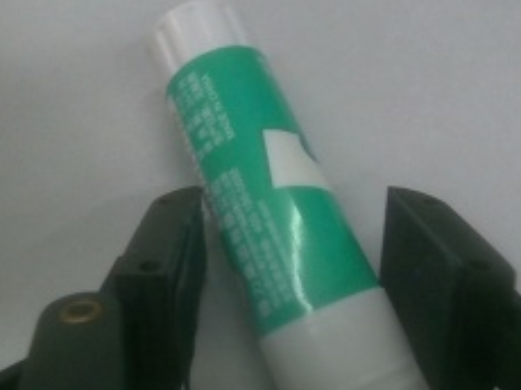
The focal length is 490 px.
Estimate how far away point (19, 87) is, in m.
0.12
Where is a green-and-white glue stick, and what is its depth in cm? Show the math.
Pixel: (282, 225)
Endpoints: (229, 260), (341, 210)
Size in pixels = √((341 − 229)² + (260 − 210)²) = 123 px
Real size ≈ 2.3 cm
Distance from the camera = focal length × real size / size in pixels = 490 × 2.3 / 123 = 9.2 cm
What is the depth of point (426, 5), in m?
0.14
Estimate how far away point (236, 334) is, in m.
0.11
